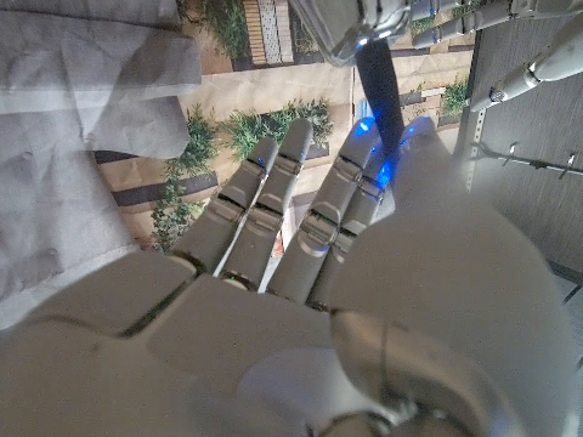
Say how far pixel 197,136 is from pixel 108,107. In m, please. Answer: 0.143
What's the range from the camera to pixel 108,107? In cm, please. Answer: 47.1
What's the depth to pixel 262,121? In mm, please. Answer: 561
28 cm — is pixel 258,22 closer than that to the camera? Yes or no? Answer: No.
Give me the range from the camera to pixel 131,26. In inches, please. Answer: 17.4
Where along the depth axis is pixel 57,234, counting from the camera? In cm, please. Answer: 48.7
